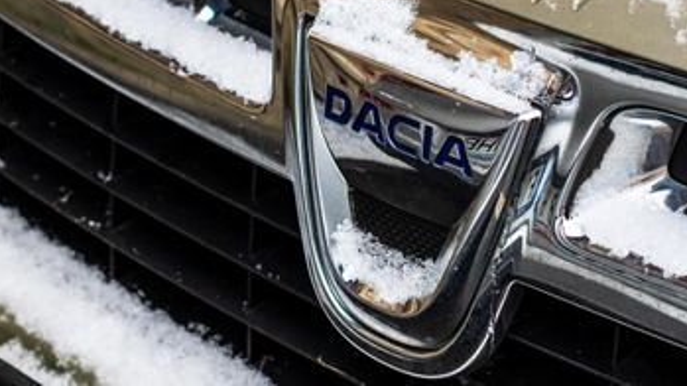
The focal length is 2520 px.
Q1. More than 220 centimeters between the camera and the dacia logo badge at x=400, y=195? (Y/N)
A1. N.

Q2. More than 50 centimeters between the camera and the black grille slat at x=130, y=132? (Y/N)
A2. Y.

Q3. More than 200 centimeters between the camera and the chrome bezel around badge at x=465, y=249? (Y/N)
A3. N.

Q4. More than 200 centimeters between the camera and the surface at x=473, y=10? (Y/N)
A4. N.

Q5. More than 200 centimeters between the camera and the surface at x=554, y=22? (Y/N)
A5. N.

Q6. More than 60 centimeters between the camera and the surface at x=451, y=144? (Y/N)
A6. Y.

